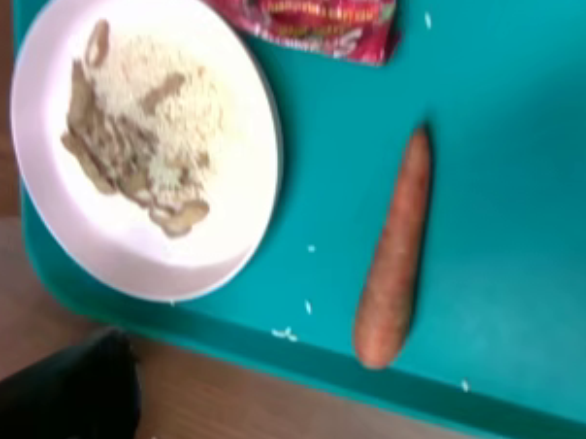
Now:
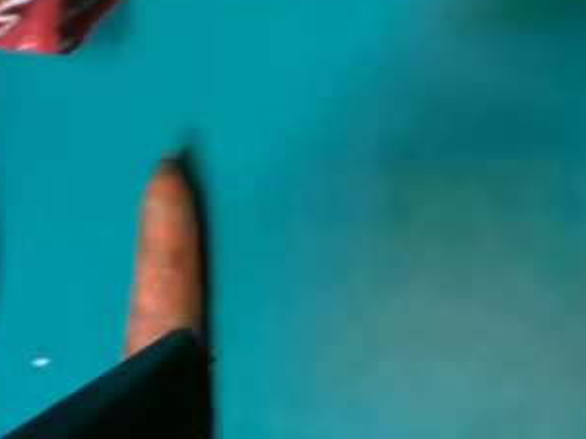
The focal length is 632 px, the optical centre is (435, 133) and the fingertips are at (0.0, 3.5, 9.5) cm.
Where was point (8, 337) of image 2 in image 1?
[294, 231]
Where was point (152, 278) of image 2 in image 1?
[406, 192]
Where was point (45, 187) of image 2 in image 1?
[336, 141]
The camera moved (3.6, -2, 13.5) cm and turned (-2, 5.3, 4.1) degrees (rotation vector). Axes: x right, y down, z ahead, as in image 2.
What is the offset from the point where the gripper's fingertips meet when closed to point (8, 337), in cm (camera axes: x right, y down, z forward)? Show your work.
Match in image 1: (294, 231)
Lens distortion: small
Corrected for the turn = (294, 231) rotated by (2, -5.3, -4.1) degrees = (239, 223)
Parallax in x = 239 - 8 = 231 px
Pixels from centre = 239 - 435 = -196 px
Depth = (focal length * move right - pixels from centre * move ahead) / parallax = (632 * 3.6 - (-196) * 13.5) / 231 = (2275.2 - (-2646)) / 231 = 4921.2 / 231 = 21.3 cm
Right of the camera ~ -14.6 cm
Down from the camera ~ 6.9 cm
Offset = (right, down, depth) - fingertips = (-14.6, 6.9, 21.3) - (0.0, 3.5, 9.5) = (-14.6, 3.4, 11.8) cm
Between the fingers? no
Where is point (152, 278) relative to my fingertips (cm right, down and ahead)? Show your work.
Match in image 1: (406, 192)
Lens distortion: small
Corrected for the turn = (406, 192) rotated by (2, -5.3, -4.1) degrees = (351, 174)
Parallax in x = 351 - 152 = 199 px
Pixels from centre = 351 - 435 = -84 px
Depth = (focal length * move right - pixels from centre * move ahead) / parallax = (632 * 3.6 - (-84) * 13.5) / 199 = (2275.2 - (-1134)) / 199 = 3409.2 / 199 = 17.1 cm
Right of the camera = (x - centre x) * depth / focal length = (152 - 435) * 17.1 / 632 = -7.7 cm
Down from the camera = (y - centre y) * depth / focal length = (278 - 133) * 17.1 / 632 = 3.9 cm
Offset = (right, down, depth) - fingertips = (-7.7, 3.9, 17.1) - (0.0, 3.5, 9.5) = (-7.7, 0.4, 7.6) cm
Between the fingers? no
